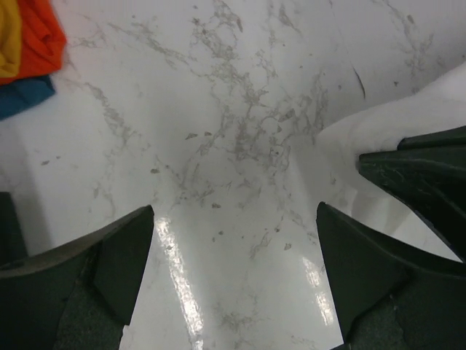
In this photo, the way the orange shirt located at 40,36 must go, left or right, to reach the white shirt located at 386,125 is right.
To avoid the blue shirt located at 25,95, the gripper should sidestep right.
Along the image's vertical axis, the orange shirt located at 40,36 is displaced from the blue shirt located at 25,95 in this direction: up.
